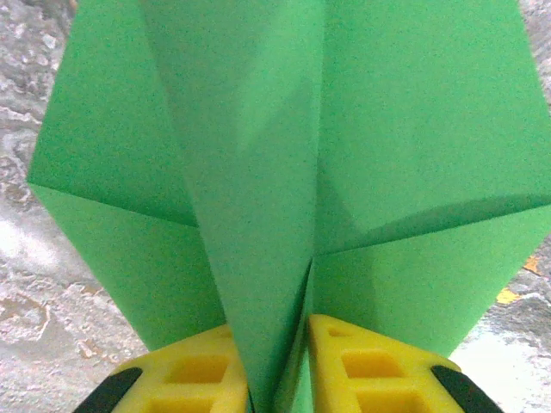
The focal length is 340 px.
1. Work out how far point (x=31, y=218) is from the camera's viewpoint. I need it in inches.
That's 3.8 in.
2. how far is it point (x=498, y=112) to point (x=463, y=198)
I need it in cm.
Around 1.9 cm, point to point.
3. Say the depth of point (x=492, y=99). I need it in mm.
The camera is 68 mm from point (x=492, y=99).
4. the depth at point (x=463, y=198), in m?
It's roughly 0.072 m from the lens.
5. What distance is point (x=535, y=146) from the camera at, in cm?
Around 6.8 cm.
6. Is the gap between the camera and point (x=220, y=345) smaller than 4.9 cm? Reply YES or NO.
NO
